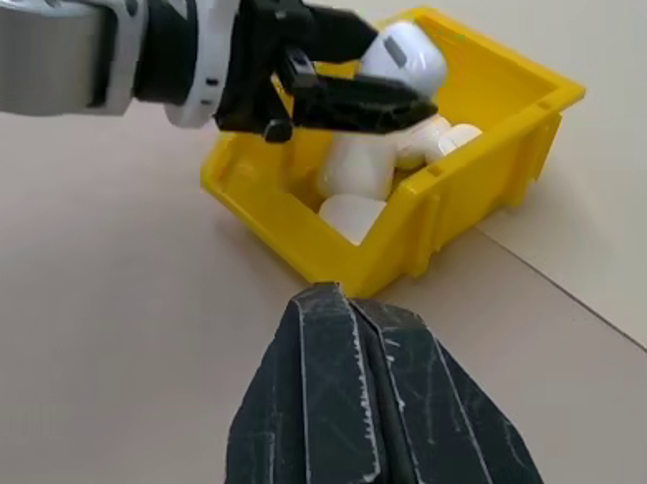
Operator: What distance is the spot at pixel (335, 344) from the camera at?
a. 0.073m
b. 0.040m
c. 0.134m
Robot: a. 0.073m
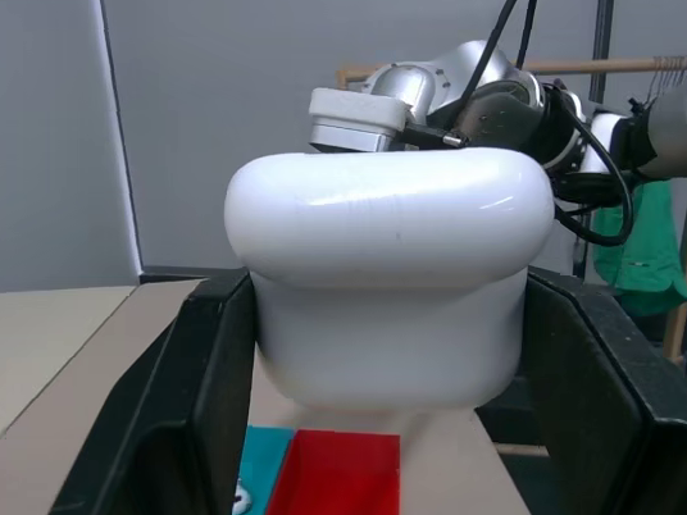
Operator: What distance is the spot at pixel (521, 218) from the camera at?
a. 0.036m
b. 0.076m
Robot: b. 0.076m
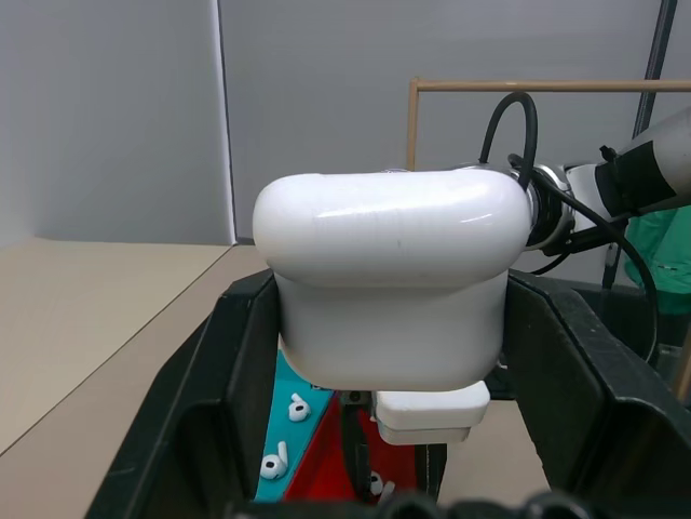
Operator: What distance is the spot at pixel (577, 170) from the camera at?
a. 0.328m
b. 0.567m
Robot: a. 0.328m
